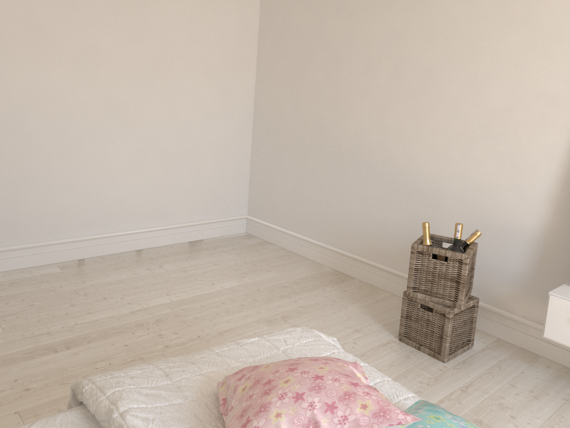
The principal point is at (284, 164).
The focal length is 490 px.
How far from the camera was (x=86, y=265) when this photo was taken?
329 cm

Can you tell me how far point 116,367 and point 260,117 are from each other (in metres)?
2.45

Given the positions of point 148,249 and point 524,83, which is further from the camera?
point 148,249

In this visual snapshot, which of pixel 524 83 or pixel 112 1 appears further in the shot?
pixel 112 1

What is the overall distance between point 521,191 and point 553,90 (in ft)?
1.76

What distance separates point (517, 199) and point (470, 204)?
0.88 ft

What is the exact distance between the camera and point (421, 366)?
2.32m

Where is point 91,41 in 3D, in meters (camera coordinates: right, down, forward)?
(-1.28, -0.81, 3.25)

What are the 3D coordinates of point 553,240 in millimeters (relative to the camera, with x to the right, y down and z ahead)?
(1338, 378, 2447)

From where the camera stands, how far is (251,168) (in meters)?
4.28

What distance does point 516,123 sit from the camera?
256cm

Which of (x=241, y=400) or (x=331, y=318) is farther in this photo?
(x=331, y=318)

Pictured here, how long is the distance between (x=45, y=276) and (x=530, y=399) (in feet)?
9.00

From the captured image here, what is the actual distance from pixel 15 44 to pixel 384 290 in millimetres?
2767

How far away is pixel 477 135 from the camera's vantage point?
2724mm

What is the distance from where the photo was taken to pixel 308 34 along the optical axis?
3.69 m

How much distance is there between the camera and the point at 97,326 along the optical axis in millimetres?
2481

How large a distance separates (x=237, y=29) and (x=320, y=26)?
76 cm

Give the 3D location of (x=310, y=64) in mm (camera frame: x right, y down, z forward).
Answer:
(194, -745, 3680)

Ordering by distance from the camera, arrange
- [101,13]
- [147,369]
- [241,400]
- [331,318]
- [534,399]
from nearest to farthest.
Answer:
[241,400] → [147,369] → [534,399] → [331,318] → [101,13]

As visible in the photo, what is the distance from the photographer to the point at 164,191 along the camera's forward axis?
3772 millimetres

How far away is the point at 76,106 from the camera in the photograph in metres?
3.25

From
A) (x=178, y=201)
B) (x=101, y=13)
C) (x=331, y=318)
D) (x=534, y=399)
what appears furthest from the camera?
(x=178, y=201)
